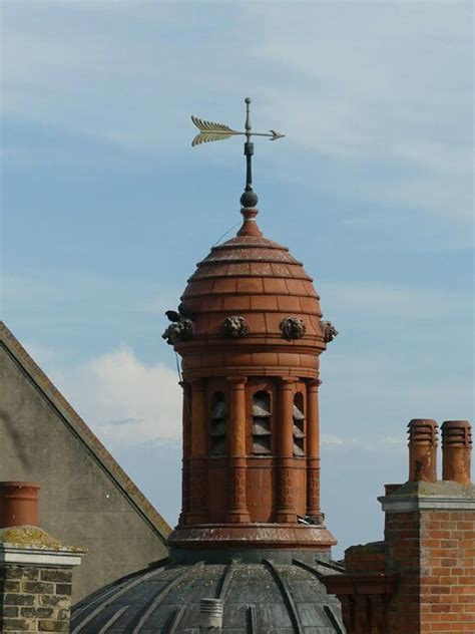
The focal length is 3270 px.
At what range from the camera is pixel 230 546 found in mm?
57750

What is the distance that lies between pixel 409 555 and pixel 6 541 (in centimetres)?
482

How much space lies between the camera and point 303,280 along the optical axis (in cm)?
5906

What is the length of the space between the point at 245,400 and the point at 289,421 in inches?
35.4

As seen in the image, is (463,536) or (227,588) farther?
(227,588)

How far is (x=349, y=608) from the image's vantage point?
39312mm

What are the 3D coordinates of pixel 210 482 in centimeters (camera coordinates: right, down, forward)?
(-48, 295, 5844)

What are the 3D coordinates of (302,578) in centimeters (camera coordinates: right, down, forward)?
(112, 454, 5678)

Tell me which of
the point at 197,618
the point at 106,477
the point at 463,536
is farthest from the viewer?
the point at 106,477

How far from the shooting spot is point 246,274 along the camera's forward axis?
5869cm

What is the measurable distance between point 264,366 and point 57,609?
19.5 meters

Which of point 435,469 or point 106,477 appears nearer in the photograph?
point 435,469

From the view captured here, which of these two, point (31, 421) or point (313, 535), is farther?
point (31, 421)

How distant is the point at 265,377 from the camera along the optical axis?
58.3 metres

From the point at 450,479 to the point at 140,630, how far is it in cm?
1708

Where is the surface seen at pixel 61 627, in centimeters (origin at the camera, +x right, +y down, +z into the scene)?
(-212, 373, 3931)

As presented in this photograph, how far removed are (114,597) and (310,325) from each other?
19.9 feet

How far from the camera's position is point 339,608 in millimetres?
55688

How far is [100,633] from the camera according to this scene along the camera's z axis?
55.8 m

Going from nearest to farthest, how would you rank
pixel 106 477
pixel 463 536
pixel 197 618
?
pixel 463 536, pixel 197 618, pixel 106 477

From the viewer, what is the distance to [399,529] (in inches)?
1512

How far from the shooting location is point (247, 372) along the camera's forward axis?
58.2 meters

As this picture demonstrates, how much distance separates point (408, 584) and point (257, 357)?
66.2ft
